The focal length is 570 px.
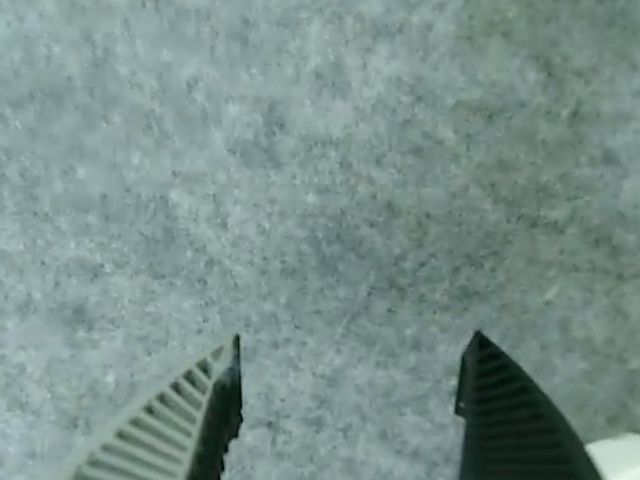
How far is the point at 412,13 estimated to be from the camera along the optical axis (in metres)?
0.161

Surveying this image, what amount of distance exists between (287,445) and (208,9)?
0.416 feet

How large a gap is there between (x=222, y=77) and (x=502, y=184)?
85mm

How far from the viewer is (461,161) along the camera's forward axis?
0.165 meters

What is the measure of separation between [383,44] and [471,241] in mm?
61

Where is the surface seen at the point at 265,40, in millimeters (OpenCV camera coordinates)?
(-15, -55, 158)

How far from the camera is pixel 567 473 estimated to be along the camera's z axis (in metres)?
0.083

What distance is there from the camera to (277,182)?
16.2cm

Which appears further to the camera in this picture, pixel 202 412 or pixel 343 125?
pixel 343 125

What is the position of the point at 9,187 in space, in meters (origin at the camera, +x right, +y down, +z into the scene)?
(-0.087, -0.015, 0.156)

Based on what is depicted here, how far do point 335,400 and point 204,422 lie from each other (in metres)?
0.079

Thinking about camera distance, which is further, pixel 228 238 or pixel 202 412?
pixel 228 238

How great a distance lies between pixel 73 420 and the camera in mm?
163

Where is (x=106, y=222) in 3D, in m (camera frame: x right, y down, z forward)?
(-0.060, -0.005, 0.159)

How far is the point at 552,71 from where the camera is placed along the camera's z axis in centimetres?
16.5

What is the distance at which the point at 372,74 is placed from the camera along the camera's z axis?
161mm

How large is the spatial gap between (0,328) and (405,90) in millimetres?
134

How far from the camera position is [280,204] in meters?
0.162

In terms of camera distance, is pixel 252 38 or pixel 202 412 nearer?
pixel 202 412

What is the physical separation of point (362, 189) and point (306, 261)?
0.026m

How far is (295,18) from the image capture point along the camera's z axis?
6.24 inches
